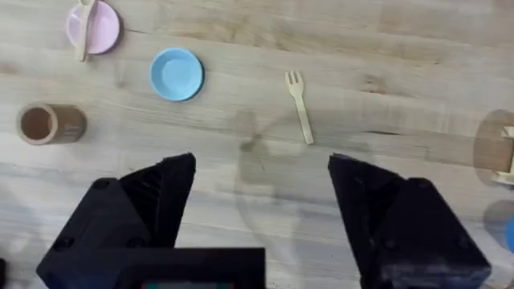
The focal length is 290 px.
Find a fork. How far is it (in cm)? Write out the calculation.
Location: (295, 84)
Edges: (290, 71), (313, 137)
Size in the image = sqrt((313 - 290)**2 + (137 - 71)**2) = 70 px
Actual size ~ 10.7 cm
Distance from the camera = focal length * actual size / size in the image = 290 * 10.7 / 70 = 44.3 cm
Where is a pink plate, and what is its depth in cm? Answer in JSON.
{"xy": [104, 25], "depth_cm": 44.1}
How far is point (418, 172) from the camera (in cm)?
45.3
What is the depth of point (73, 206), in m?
0.457
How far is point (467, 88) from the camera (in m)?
0.448
